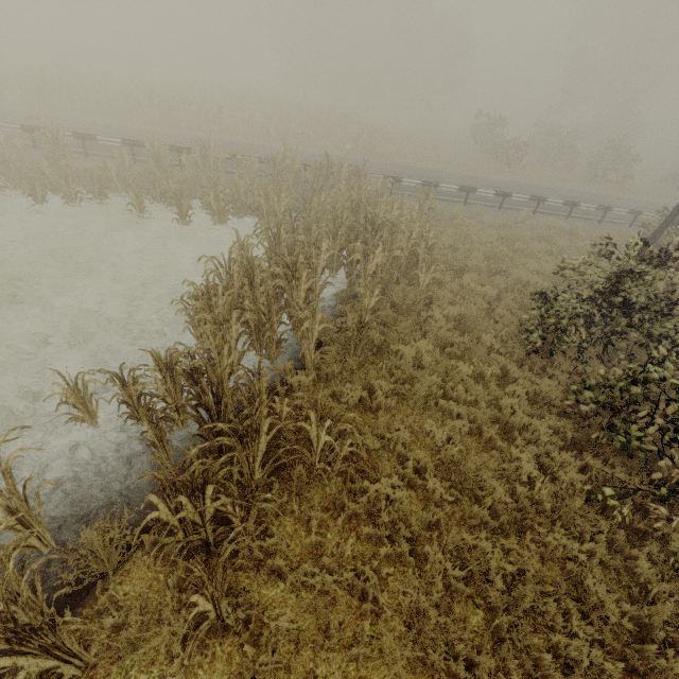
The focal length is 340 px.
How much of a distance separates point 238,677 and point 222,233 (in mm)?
12266

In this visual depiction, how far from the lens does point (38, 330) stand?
7711mm

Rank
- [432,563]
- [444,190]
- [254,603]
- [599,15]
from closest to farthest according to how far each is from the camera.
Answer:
[254,603] < [432,563] < [444,190] < [599,15]

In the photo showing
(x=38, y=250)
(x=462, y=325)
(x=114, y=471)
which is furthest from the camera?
(x=38, y=250)

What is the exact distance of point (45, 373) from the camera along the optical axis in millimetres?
6645

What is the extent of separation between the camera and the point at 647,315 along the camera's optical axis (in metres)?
6.45

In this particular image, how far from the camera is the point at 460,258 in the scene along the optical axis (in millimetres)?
11758

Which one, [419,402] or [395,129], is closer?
[419,402]

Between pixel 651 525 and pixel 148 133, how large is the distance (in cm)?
2584

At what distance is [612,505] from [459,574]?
309 centimetres

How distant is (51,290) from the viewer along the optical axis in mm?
8938

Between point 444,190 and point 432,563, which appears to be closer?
point 432,563

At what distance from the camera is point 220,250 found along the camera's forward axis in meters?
11.8

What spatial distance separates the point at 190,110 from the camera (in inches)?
920

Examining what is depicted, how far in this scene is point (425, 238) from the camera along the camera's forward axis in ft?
33.7

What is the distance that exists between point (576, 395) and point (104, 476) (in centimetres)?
800

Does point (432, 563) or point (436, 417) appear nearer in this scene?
point (432, 563)

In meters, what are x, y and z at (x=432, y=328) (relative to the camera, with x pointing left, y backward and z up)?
(-2.27, -8.31, 0.27)

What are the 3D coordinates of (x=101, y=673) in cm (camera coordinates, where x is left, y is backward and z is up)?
(239, -340, -335)

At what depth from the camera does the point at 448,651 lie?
12.8 ft

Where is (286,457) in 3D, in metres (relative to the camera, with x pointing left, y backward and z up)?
(0.81, -5.25, -1.83)

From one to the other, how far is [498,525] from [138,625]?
15.3 feet
